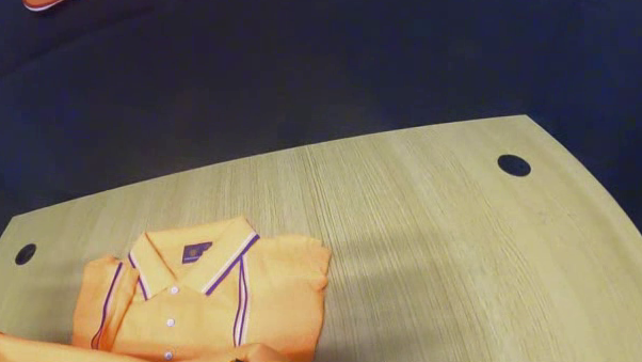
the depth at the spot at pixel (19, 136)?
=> ~0.405 meters
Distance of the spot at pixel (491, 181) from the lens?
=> ~0.451 meters
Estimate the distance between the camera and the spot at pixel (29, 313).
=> ~0.314 meters
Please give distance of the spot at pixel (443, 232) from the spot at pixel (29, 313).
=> ~0.572 meters
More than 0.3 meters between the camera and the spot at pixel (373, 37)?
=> yes
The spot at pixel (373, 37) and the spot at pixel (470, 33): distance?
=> ~0.151 meters
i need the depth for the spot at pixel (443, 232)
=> ~0.385 meters
